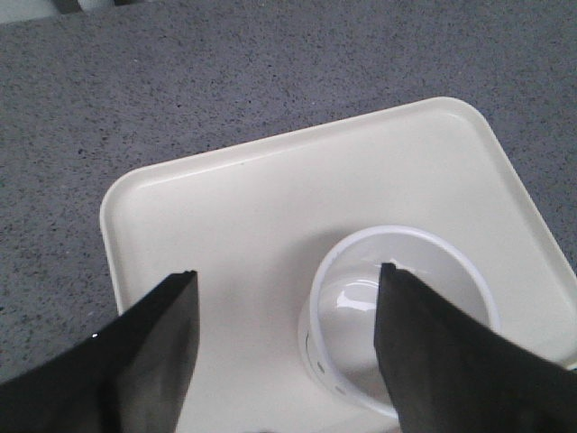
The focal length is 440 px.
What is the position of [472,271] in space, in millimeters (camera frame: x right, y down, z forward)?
(94, 38, 227)

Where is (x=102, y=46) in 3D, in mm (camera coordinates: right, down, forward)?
(-154, -124, 367)

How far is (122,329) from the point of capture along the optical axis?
3.28 inches

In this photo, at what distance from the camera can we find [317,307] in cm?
21.5

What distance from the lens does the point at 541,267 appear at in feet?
1.076

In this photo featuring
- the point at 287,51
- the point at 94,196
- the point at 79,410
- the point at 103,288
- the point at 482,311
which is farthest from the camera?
the point at 287,51

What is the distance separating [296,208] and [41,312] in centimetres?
18.0

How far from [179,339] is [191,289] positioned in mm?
13

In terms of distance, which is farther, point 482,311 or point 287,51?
point 287,51

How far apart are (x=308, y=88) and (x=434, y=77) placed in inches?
4.47

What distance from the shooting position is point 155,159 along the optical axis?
1.090 ft

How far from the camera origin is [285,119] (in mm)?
359

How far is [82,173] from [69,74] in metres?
0.089

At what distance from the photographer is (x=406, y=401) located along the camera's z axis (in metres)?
0.097

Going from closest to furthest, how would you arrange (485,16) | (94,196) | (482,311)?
(482,311), (94,196), (485,16)

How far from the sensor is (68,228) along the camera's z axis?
305 mm

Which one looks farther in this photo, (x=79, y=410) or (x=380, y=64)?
(x=380, y=64)

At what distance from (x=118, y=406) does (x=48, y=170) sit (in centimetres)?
29.3

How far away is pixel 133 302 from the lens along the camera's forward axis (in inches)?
11.31

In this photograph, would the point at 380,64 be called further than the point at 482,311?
Yes

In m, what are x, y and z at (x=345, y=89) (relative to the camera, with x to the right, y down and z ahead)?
(0.048, -0.091, 0.377)

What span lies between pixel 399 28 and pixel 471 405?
393mm

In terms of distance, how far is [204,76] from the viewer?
367 millimetres
